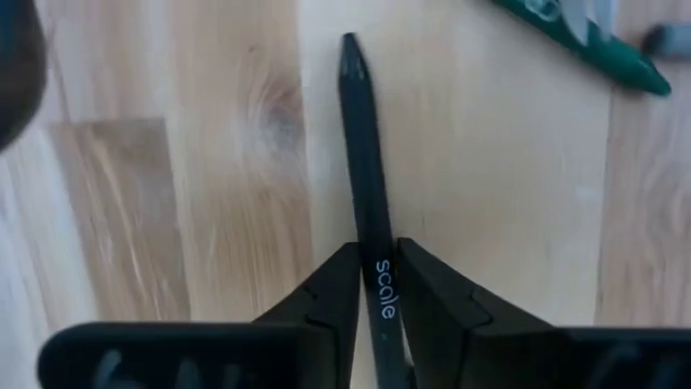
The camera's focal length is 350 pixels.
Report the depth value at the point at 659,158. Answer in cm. ~8.8cm
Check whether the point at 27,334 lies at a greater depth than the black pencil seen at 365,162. yes
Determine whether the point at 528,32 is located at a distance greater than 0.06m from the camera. yes
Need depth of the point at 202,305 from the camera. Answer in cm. ~10.6cm
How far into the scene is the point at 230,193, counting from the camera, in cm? ~9.6cm
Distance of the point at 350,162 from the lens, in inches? ~3.5in
